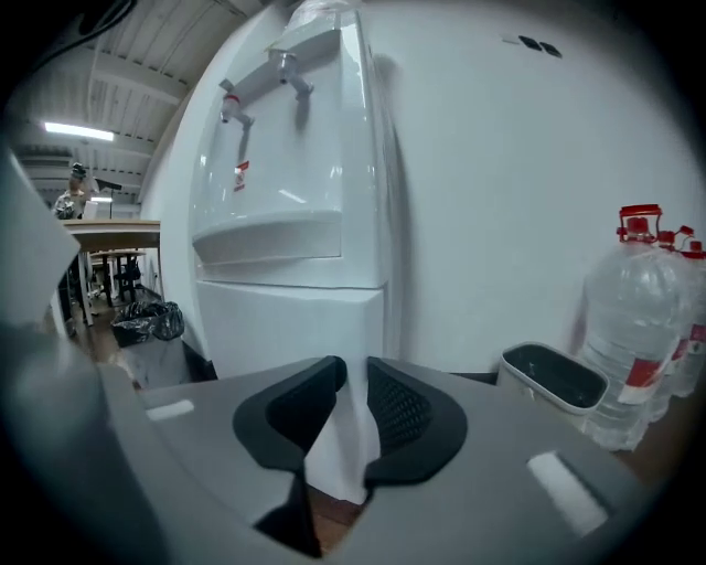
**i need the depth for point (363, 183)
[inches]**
The depth is 4.4in.

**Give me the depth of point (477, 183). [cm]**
Maybe 31.5cm.

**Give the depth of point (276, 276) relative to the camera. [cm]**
About 14.5cm from the camera.

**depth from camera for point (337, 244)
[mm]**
Roughly 122mm from the viewpoint.

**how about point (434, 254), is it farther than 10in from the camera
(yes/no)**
yes

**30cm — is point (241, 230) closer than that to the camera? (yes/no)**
yes

